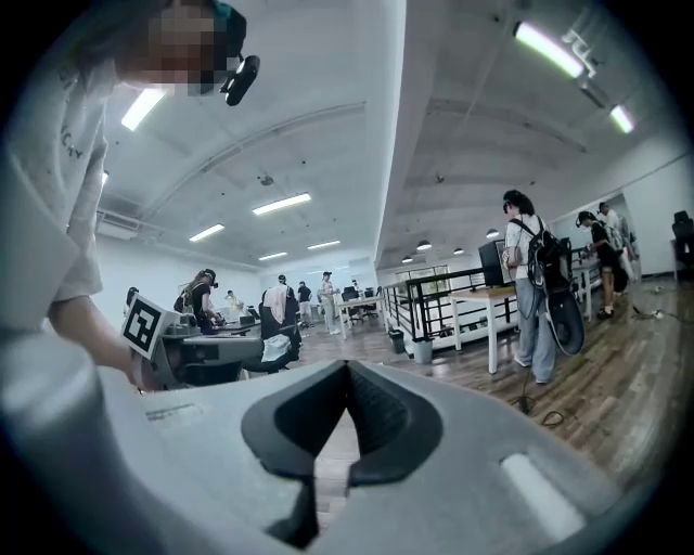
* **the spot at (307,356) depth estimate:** 2.669 meters
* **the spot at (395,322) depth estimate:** 3.632 meters
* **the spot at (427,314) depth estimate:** 2.173 meters
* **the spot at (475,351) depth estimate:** 1.655 meters
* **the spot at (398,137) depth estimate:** 1.127 meters
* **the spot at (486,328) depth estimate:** 1.957 meters
